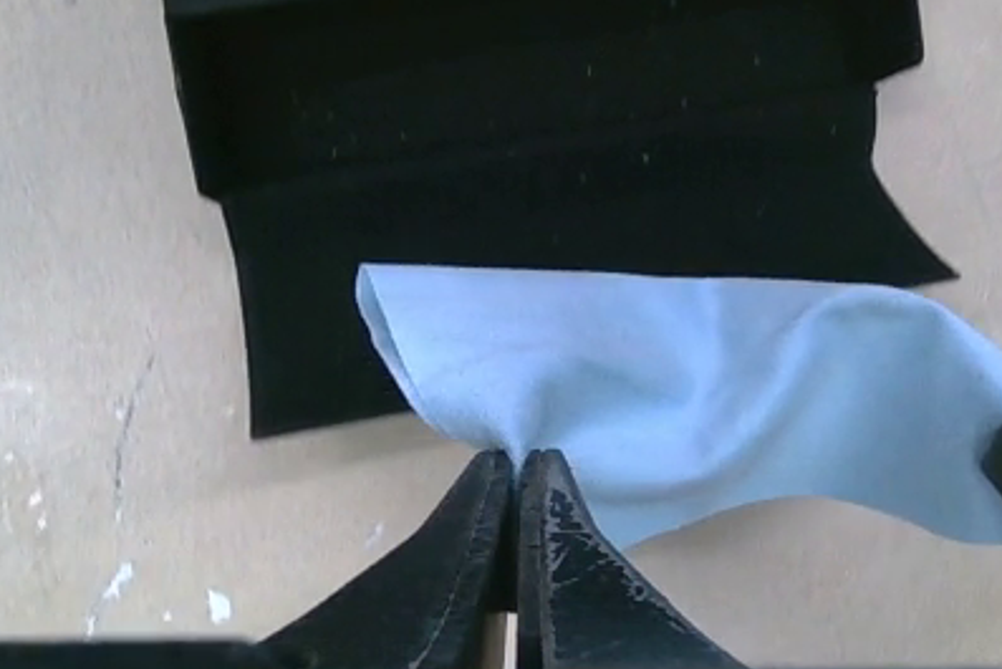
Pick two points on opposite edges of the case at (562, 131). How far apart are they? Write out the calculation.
Actual span ≈ 16.2 cm
Edges: (201, 192), (888, 78)
Span in pixels = √((888 − 201)² + (192 − 78)²) = 696 px
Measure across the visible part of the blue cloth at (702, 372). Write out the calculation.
Actual span ≈ 4.1 cm
Edges: (696, 521), (706, 282)
Span in pixels = √((706 − 696)² + (521 − 282)²) = 239 px
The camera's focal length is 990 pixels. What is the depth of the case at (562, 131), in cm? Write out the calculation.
Depth = focal length × actual span / span in pixels = 990 × 16.2 / 696 = 23.0 cm
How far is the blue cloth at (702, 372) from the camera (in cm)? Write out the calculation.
Depth = focal length × actual span / span in pixels = 990 × 4.1 / 239 = 17.0 cm
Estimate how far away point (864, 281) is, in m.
0.247
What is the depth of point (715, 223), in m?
0.239
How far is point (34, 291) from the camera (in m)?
0.210
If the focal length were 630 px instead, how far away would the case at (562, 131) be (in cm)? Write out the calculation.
Depth = focal length × actual span / span in pixels = 630 × 16.2 / 696 = 14.7 cm
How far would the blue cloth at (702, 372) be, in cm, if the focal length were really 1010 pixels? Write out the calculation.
Depth = focal length × actual span / span in pixels = 1010 × 4.1 / 239 = 17.3 cm
